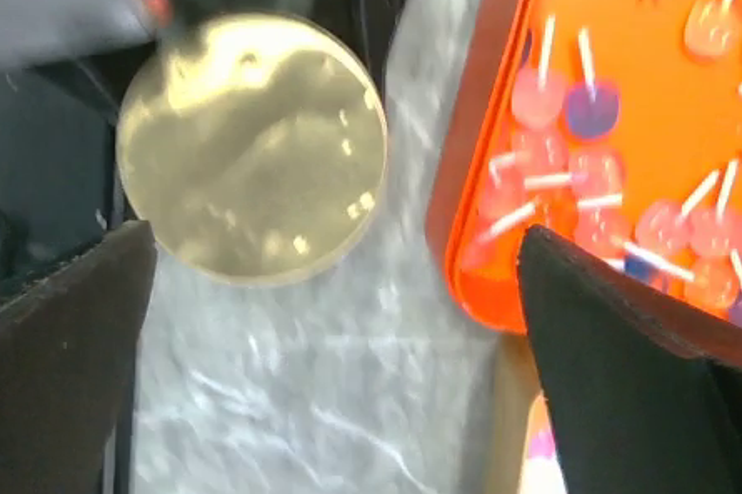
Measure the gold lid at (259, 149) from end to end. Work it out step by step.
True span ≈ 8.2 cm
Edges: (117, 149), (386, 149)
Apparent span = 386 − 117 = 269 px
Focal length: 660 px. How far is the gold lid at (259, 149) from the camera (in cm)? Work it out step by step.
Distance = focal length × true span / apparent span = 660 × 8.2 / 269 = 20.1 cm
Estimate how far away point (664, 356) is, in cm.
7.7
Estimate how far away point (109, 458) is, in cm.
28.8
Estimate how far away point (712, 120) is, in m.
0.266
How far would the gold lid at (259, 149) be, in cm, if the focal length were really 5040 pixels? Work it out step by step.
Distance = focal length × true span / apparent span = 5040 × 8.2 / 269 = 153.6 cm
